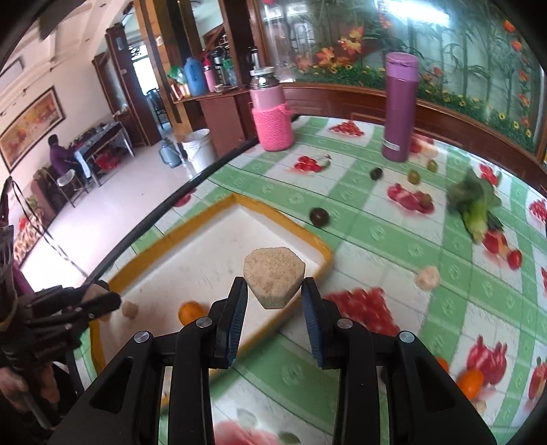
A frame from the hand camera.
estimated 3D distance, the tan chunk located at (x=274, y=277) to the surface at (x=294, y=320): 12.7 centimetres.
the surface at (x=373, y=274) depth: 22.0 centimetres.
distance from camera to the surface at (x=414, y=293): 19.2 centimetres.
farther item, the tan chunk located at (x=274, y=277) vs the surface at (x=280, y=58): The surface at (x=280, y=58).
